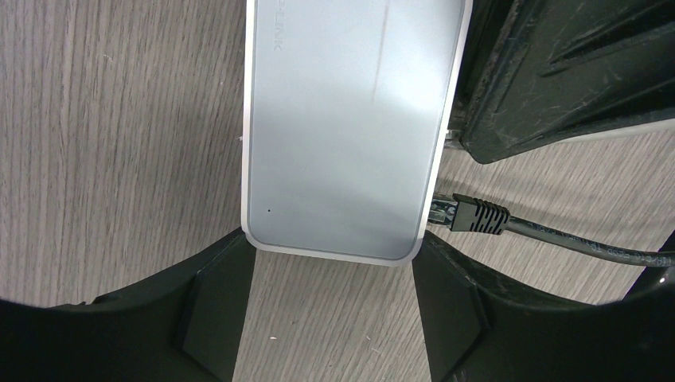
Looking at the white switch @ (343, 119) and pixel (147, 153), what sits nearer the lens is the white switch @ (343, 119).
The camera depth at pixel (297, 25) is 10.7 cm.
From the viewpoint of this photo, pixel (643, 74) is 8.6 cm away.
Pixel (616, 189) sits deeper in the scene than pixel (400, 166), by 4.2 cm.
Measured from the camera, pixel (532, 58) is 9.0 cm away.
